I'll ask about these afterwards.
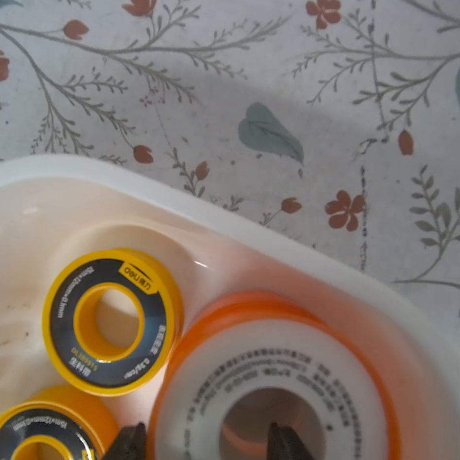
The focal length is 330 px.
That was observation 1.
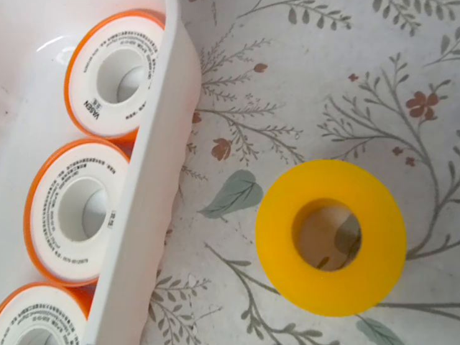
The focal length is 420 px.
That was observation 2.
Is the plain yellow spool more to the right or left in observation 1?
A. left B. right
A
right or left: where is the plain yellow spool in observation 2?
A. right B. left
A
